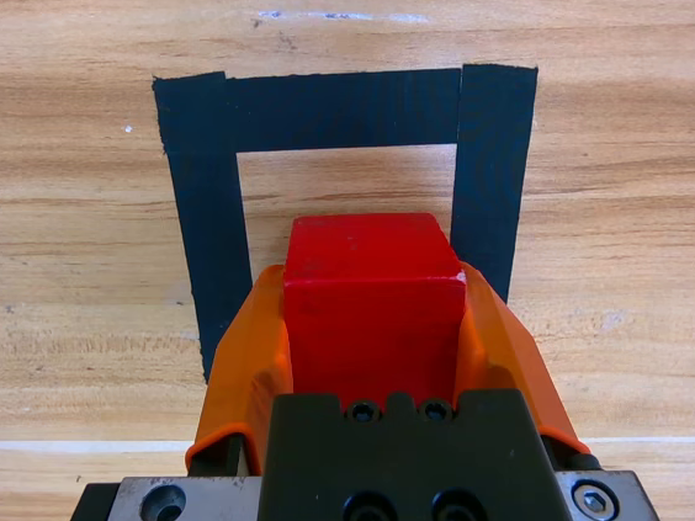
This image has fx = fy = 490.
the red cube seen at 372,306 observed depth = 4.3 in
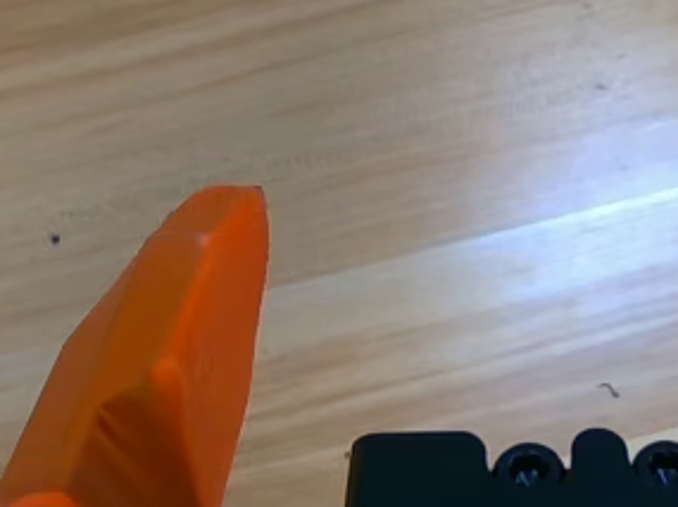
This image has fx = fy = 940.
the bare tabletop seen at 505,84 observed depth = 13.4 in
